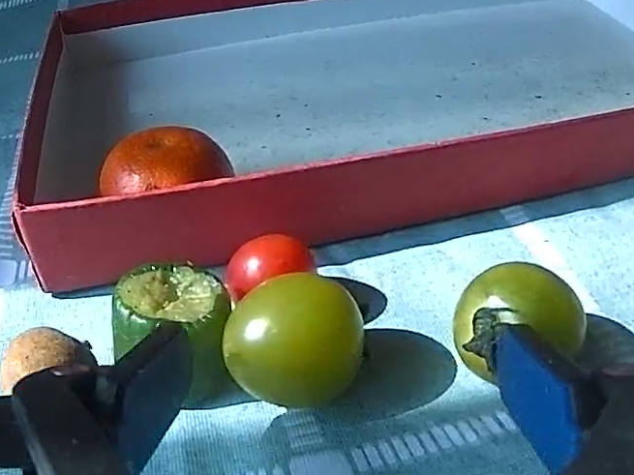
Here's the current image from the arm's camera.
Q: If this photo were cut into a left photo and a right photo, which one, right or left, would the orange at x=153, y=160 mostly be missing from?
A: right
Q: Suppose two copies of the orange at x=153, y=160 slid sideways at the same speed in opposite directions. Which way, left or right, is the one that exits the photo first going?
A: left
